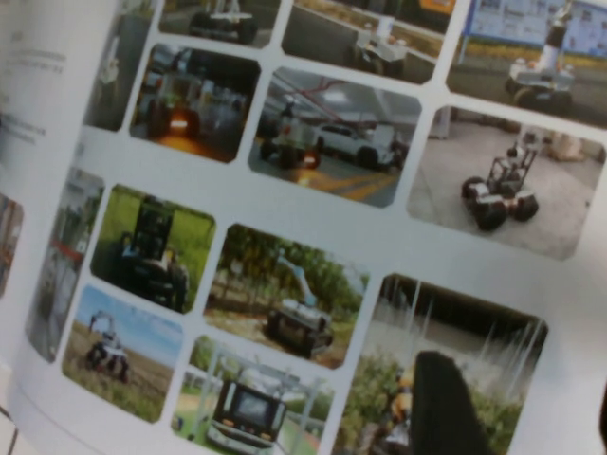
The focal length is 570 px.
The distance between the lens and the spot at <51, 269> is 187 mm.
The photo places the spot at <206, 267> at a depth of 155 mm.
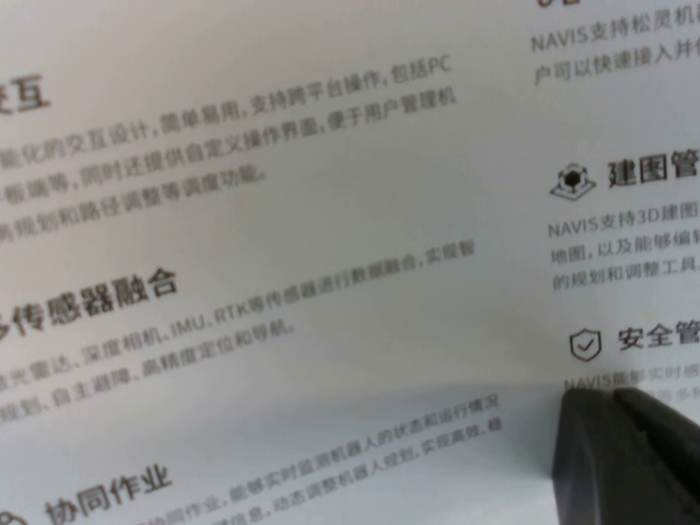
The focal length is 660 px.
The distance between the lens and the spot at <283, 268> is 96 mm.
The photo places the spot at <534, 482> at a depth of 114 mm.
